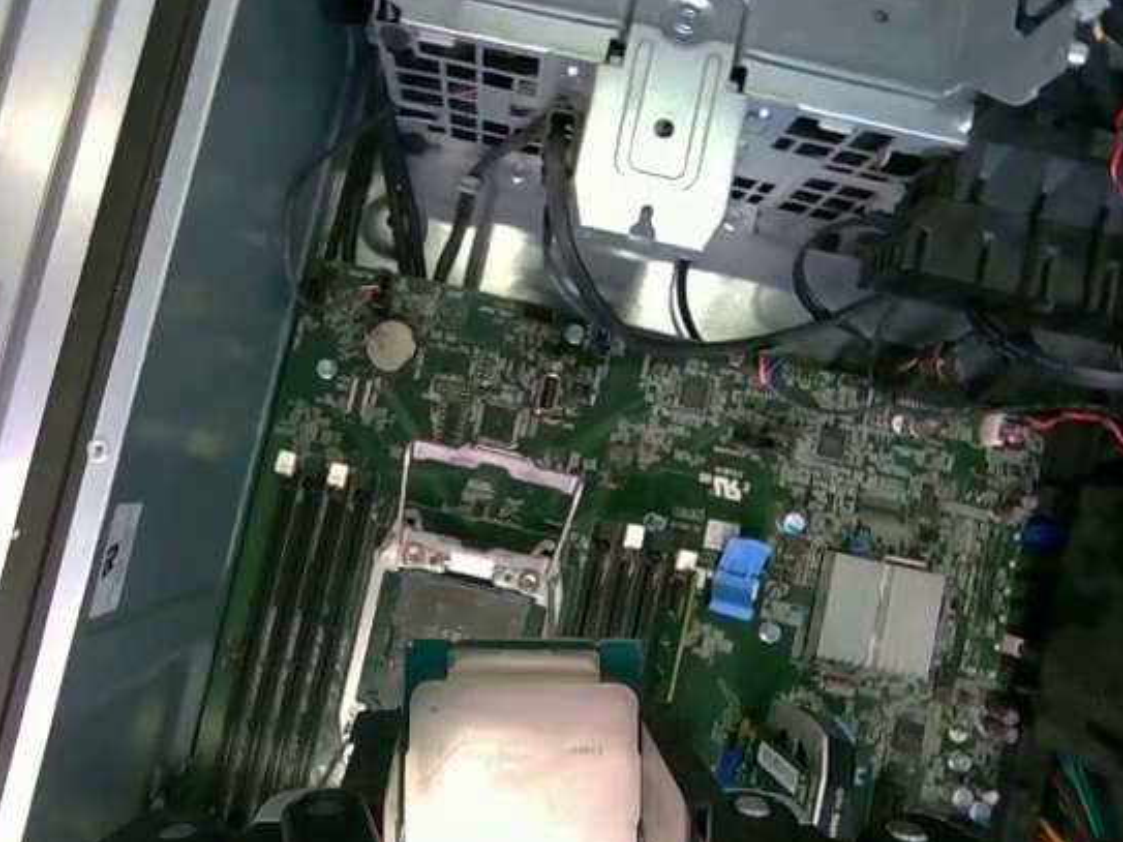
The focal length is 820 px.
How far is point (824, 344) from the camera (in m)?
0.342
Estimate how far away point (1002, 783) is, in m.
0.313
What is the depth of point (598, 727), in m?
0.150
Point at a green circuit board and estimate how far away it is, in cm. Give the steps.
Location: (687, 454)
Edges: (248, 524), (989, 689)
Apparent span = √((989 - 248)² + (689 - 524)²) = 759 px
Actual span ≈ 29.8 cm
Distance = focal length · actual span / apparent span = 820 · 29.8 / 759 = 32.2 cm
